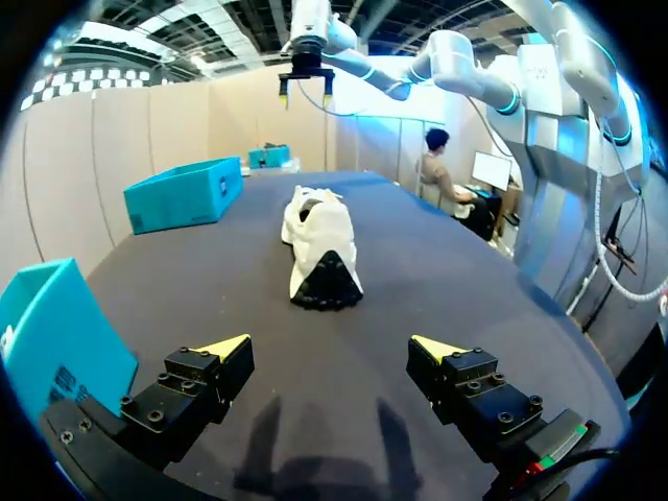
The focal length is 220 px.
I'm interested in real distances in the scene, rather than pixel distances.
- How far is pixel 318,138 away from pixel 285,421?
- My estimate is 245.4 cm.
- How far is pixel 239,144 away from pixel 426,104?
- My estimate is 205.0 cm.
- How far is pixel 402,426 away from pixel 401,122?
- My estimate is 244.0 cm.
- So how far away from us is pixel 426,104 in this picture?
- Depth: 146.7 cm.
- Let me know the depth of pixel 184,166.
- Close to 70.0 cm.
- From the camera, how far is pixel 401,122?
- Its depth is about 191.9 cm.
